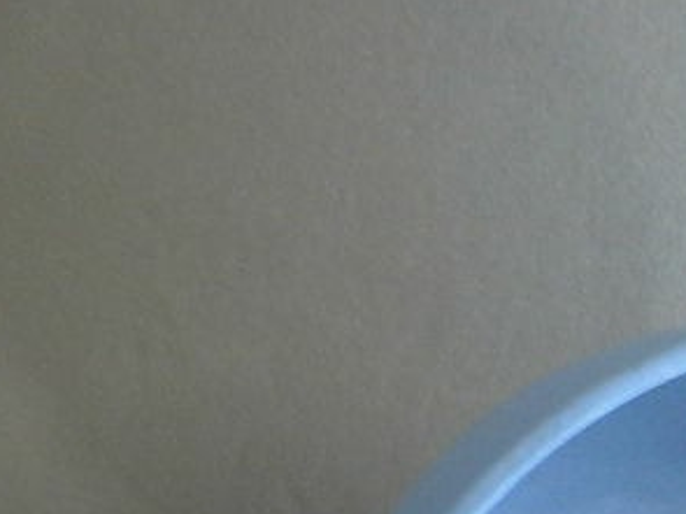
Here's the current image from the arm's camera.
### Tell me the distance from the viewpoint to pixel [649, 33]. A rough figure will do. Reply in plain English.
Measured from the camera, pixel [649, 33] is 22 centimetres away.

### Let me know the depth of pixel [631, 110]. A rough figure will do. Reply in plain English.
Judging by eye, pixel [631, 110] is 22 centimetres from the camera.

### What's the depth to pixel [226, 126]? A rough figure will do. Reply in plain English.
Relative to the camera, pixel [226, 126] sits at a depth of 20 centimetres.

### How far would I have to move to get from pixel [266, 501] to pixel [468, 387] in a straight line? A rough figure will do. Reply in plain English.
The 3D distance between pixel [266, 501] and pixel [468, 387] comes to 5 centimetres.

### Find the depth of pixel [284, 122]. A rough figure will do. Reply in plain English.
Pixel [284, 122] is at a depth of 21 centimetres.

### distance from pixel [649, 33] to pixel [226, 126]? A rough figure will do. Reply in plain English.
The 3D distance between pixel [649, 33] and pixel [226, 126] comes to 9 centimetres.

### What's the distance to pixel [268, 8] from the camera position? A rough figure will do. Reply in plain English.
Judging by eye, pixel [268, 8] is 20 centimetres from the camera.

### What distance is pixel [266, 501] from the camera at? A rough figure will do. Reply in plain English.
Pixel [266, 501] appears at a camera distance of 21 centimetres.

